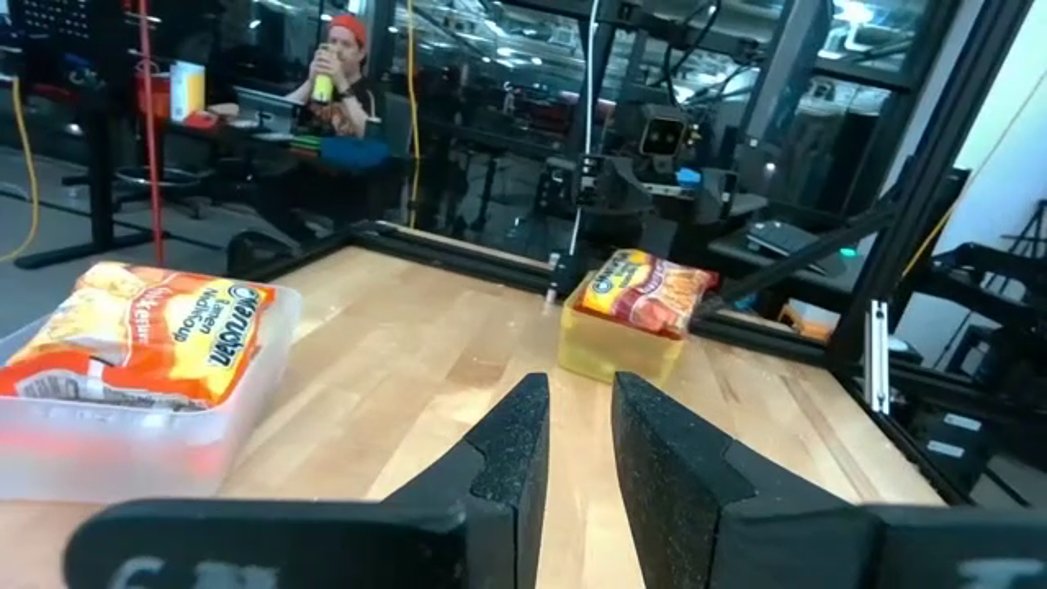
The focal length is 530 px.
If you walked around to the far side and faced the camera, would the red-and-yellow Maruchan packet seen at (x=645, y=292) be on your right or left relative to the orange-red Maruchan packet seen at (x=143, y=344)?

left

Stretching a string straight from the camera to each, which of the orange-red Maruchan packet seen at (x=143, y=344) or the red-and-yellow Maruchan packet seen at (x=645, y=292) needs less string?

the orange-red Maruchan packet

If the orange-red Maruchan packet seen at (x=143, y=344) gets picked up only if it is not farther from the camera than the red-and-yellow Maruchan packet seen at (x=645, y=292), does the orange-red Maruchan packet seen at (x=143, y=344) get picked up?

yes

If a vertical line is drawn on the image halfway between the red-and-yellow Maruchan packet seen at (x=645, y=292) and the orange-red Maruchan packet seen at (x=143, y=344), is the orange-red Maruchan packet seen at (x=143, y=344) to its right or left?

left

